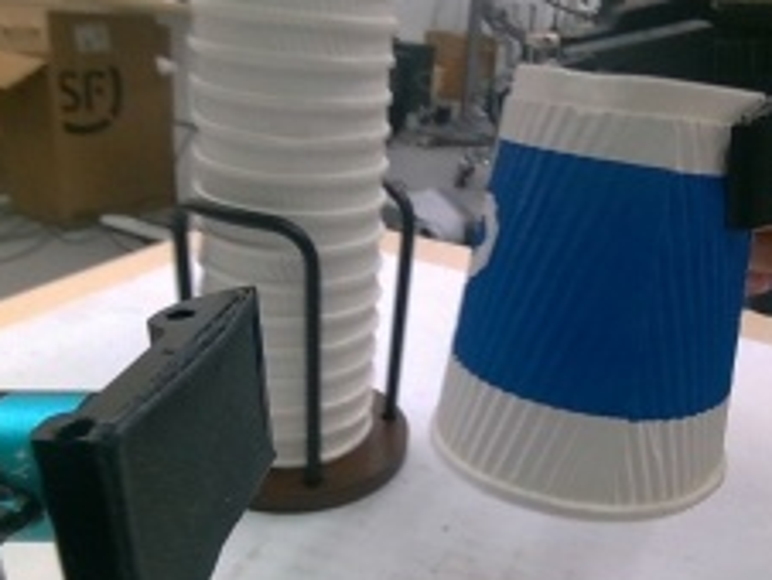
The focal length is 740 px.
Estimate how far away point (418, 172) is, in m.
3.61
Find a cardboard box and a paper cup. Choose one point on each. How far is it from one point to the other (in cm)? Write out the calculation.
Cardboard box: at (87, 97), depth ≈ 226.0 cm
Paper cup: at (579, 421), depth ≈ 15.5 cm
Gap in the image plane ≈ 141.6 cm
Depth gap = 226.0 - 15.5 = 210.5 cm
Straight-line distance = sqrt(gap in the image plane^2 + depth gap^2) = sqrt(141.6^2 + 210.5^2) = 253.7 cm
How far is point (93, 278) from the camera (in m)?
0.54
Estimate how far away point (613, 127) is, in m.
0.14
